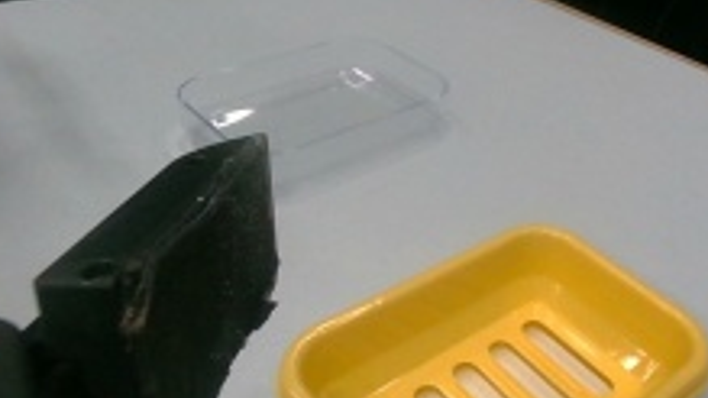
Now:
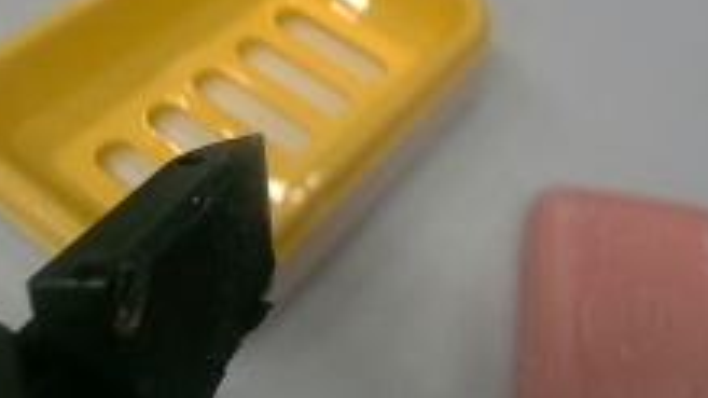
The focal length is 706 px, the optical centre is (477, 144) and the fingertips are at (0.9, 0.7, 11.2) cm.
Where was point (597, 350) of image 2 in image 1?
out of view
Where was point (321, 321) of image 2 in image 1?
out of view
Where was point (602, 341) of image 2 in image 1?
out of view
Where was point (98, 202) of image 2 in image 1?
out of view
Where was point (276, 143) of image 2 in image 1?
out of view
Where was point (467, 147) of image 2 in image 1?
out of view
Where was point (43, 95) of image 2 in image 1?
[348, 361]
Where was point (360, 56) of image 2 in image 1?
[591, 372]
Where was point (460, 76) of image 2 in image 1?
out of view
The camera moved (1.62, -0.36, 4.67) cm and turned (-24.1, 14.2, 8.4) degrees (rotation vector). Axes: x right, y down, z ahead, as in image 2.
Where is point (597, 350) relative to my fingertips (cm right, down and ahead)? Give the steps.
In image 1: out of view, so can't triangulate
Depth ≈ 16.0 cm
Right of the camera = (x − centre x) × depth / focal length = (597 − 477) × 16.0 / 706 = 2.7 cm
Down from the camera = (y − centre y) × depth / focal length = (350 − 144) × 16.0 / 706 = 4.7 cm
Offset = (right, down, depth) − fingertips = (2.7, 4.7, 16.0) − (0.9, 0.7, 11.2) = (1.8, 4.0, 4.8) cm
Would the fingertips close on that exact spot? no
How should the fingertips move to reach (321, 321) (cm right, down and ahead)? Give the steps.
In image 1: out of view, so can't triangulate
Depth ≈ 18.4 cm
Right of the camera = (x − centre x) × depth / focal length = (321 − 477) × 18.4 / 706 = -4.1 cm
Down from the camera = (y − centre y) × depth / focal length = (321 − 144) × 18.4 / 706 = 4.6 cm
Offset = (right, down, depth) − fingertips = (-4.1, 4.6, 18.4) − (0.9, 0.7, 11.2) = (-5.0, 3.9, 7.2) cm
Would the fingertips close on that exact spot? no
